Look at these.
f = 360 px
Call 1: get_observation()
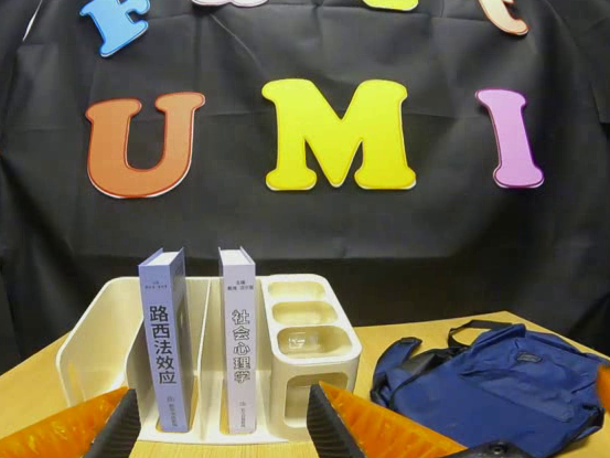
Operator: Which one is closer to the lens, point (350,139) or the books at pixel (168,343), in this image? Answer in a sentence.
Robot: That's the books at pixel (168,343).
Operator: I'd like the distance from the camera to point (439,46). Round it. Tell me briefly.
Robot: 30 in, roughly.
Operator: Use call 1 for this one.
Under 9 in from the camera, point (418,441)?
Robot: Yes
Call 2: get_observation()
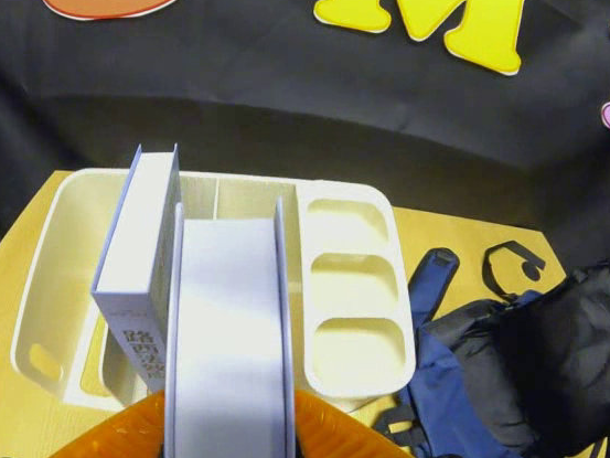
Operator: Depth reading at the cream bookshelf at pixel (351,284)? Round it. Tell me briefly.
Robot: 13 in or so.
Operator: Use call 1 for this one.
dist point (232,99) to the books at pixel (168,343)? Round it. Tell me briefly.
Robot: 26 in
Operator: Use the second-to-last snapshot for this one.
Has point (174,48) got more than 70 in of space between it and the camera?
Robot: No
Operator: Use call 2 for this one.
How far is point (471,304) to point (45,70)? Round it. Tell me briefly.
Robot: Approximately 31 in.
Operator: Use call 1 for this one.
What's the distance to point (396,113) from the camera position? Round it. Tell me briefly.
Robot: Looks like 30 in.
